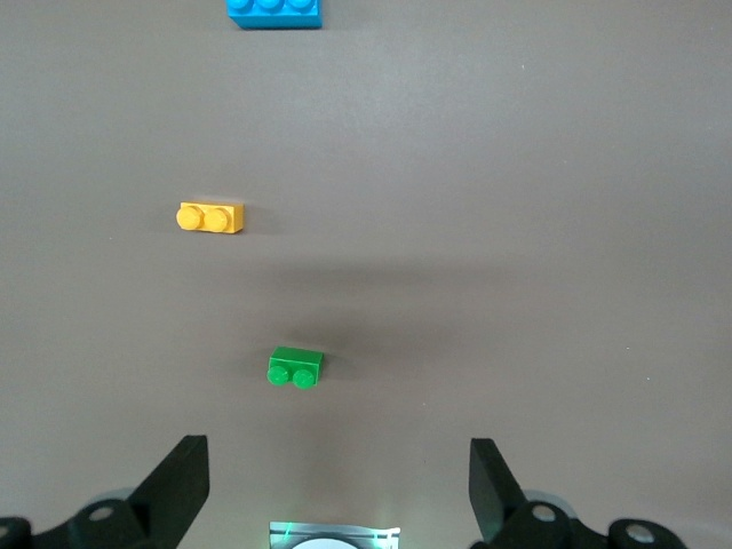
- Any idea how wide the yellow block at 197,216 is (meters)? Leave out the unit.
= 0.033
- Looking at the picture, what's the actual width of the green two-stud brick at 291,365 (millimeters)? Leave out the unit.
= 63
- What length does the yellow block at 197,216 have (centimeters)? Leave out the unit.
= 7.5
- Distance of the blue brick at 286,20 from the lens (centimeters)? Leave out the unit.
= 46.5
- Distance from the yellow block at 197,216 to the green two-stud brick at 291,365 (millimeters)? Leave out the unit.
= 207
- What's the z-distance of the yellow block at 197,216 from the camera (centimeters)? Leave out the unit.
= 49.9
